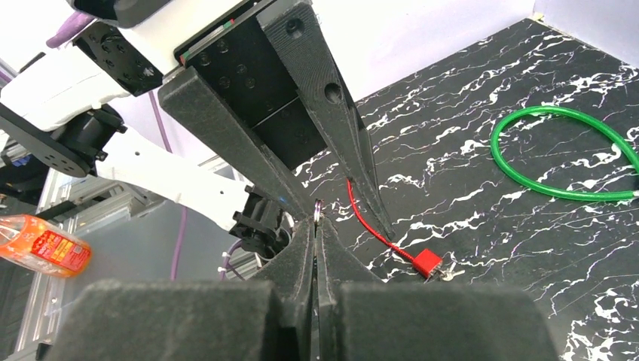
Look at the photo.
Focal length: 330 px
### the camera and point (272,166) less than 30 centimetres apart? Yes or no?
Yes.

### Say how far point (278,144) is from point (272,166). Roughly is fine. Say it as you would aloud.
Three centimetres.

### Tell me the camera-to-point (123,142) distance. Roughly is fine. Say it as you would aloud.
Forty-two centimetres.

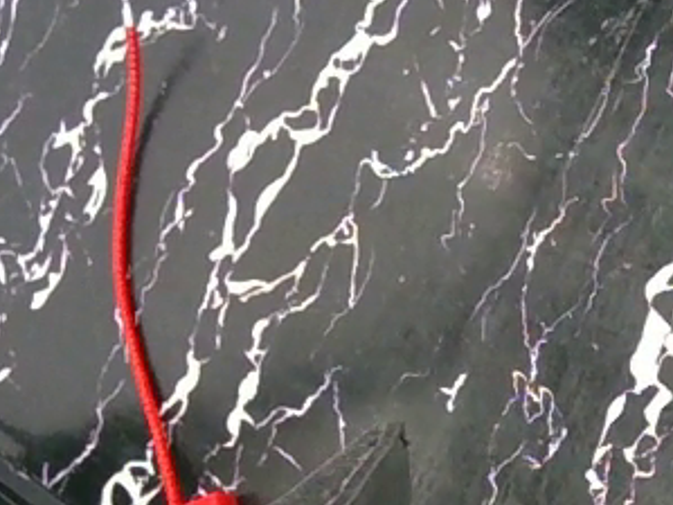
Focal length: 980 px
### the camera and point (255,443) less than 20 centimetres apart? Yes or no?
No.

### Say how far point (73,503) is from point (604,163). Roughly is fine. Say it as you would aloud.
Thirty centimetres.

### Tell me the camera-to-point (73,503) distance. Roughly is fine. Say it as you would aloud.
Forty-nine centimetres.

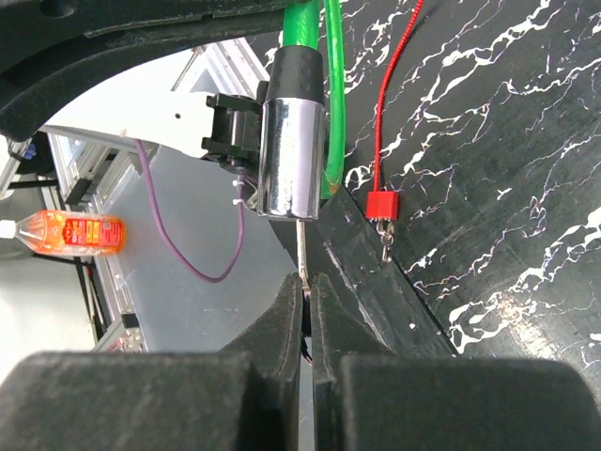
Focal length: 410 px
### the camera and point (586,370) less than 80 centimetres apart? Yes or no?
Yes.

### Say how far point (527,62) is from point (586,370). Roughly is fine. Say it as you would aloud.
Twenty-nine centimetres.

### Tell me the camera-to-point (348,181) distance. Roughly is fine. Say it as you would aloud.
Fifty-one centimetres.

